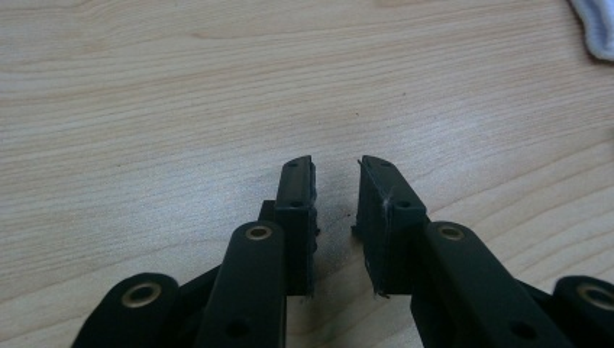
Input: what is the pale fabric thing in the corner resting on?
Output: it's resting on a light wood-grain surface.
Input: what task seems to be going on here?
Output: unclear, the gripper isn't holding anything
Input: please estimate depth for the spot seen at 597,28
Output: ~5.8 inches.
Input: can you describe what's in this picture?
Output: a dark two-fingered gripper is over a light wood-grain surface, with a bit of pale fabric at the top right edge.
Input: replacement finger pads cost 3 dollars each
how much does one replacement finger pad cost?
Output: 3 dollars
